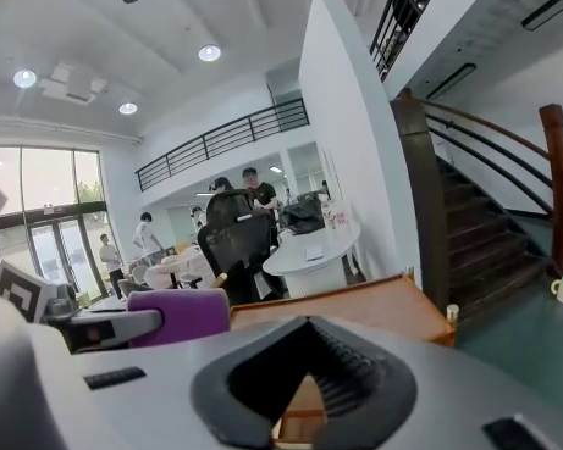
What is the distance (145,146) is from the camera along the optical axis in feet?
15.598

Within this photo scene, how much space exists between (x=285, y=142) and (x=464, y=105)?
11.171ft

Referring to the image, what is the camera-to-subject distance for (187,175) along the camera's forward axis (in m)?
4.573

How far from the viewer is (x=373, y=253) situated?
100.8 centimetres

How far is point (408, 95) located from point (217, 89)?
170.53 inches

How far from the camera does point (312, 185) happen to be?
14.672 feet

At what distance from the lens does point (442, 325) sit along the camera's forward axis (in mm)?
246

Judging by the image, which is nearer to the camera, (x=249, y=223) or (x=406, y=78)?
(x=249, y=223)

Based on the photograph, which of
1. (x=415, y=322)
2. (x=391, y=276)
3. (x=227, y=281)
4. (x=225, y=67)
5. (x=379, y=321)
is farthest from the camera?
(x=225, y=67)

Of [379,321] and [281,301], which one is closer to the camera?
[379,321]

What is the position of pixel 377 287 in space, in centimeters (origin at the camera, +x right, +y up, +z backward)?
(27.7, -18.3, -47.4)

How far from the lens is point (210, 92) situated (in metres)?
4.124

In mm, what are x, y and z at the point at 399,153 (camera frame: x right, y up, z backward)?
(411, 261, -548)

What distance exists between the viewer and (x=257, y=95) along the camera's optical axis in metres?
3.977

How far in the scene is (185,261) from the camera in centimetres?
156.3

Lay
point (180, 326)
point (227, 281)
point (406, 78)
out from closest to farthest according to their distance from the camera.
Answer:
point (180, 326) < point (227, 281) < point (406, 78)

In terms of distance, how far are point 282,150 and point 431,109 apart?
2.961 meters

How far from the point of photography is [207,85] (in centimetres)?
410.0

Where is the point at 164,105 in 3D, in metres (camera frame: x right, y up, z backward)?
(-3.406, 3.337, -4.402)

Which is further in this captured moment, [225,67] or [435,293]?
[225,67]

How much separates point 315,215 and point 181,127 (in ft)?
16.430

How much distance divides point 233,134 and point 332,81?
12.660 feet

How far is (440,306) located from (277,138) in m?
4.171
